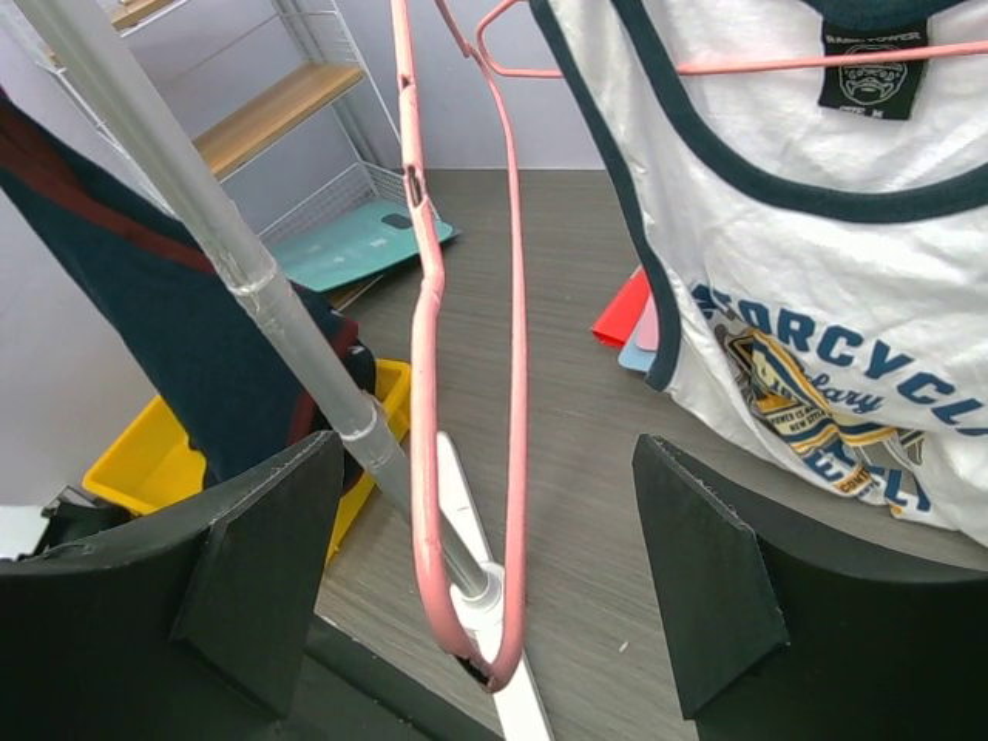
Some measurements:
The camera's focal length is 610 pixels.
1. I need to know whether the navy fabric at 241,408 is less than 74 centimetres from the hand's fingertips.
yep
